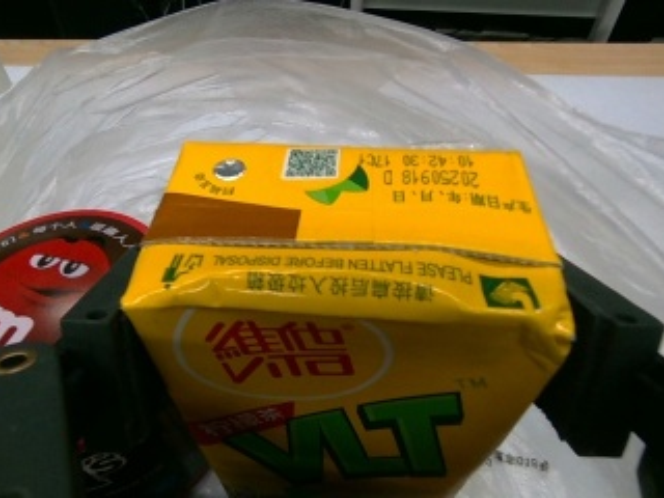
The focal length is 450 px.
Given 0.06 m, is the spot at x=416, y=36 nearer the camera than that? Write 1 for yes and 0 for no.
0
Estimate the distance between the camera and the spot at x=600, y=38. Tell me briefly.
1.408 m.
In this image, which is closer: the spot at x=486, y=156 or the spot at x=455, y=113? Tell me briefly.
Should be the spot at x=486, y=156.
